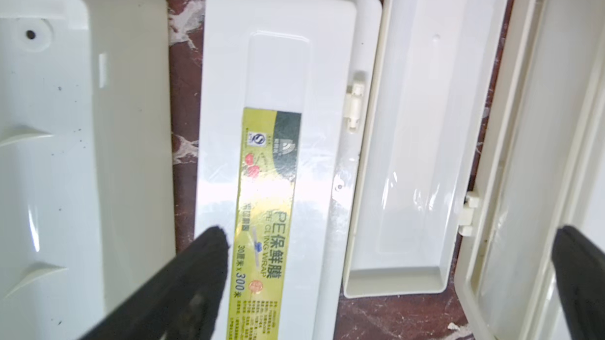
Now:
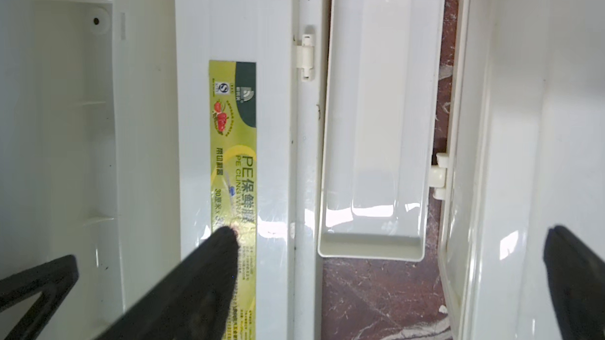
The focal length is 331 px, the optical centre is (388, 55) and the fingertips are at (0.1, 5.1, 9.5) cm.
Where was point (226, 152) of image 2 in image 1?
[255, 207]
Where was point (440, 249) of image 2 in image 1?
[461, 279]
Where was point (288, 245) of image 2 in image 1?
[317, 295]
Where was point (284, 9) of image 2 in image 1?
[341, 58]
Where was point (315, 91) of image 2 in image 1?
[358, 141]
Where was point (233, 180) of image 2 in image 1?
[261, 236]
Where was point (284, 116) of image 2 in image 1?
[328, 170]
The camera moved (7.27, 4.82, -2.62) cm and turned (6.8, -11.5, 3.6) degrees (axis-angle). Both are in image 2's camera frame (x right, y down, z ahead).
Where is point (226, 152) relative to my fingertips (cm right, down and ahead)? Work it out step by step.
Same point in image 1: (255, 207)
Lens distortion: small
Corrected for the turn = (255, 207) rotated by (-6.8, 11.5, -3.6) degrees = (332, 253)
Disparity in x = 332 − 226 = 106 px
Pixels from centre = 332 − 388 = -56 px
Depth = (focal length × move right − pixels from centre × move ahead) / disparity = (331 × 7.27 − (-56) × (-2.62)) / 106 = (2406.37 − 146.72) / 106 = 2259.65 / 106 = 21.3 cm
Right of the camera ≈ -10.4 cm
Down from the camera ≈ 5.9 cm
Offset = (right, down, depth) − fingertips = (-10.4, 5.9, 21.3) − (0.1, 5.1, 9.5) = (-10.5, 0.8, 11.8) cm
Between the fingers? no
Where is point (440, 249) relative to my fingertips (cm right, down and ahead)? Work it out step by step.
Same point in image 1: (461, 279)
Lens distortion: small
Corrected for the turn = (461, 279) rotated by (-6.8, 11.5, -3.6) degrees = (565, 354)
Disparity in x = 565 − 440 = 125 px
Pixels from centre = 565 − 388 = 177 px
Depth = (focal length × move right − pixels from centre × move ahead) / disparity = (331 × 7.27 − 177 × (-2.62)) / 125 = (2406.37 − (-463.74)) / 125 = 2870.11 / 125 = 23.0 cm
Right of the camera ≈ 3.6 cm
Down from the camera ≈ 12.6 cm
Offset = (right, down, depth) − fingertips = (3.6, 12.6, 23.0) − (0.1, 5.1, 9.5) = (3.5, 7.5, 13.5) cm
Between the fingers? no
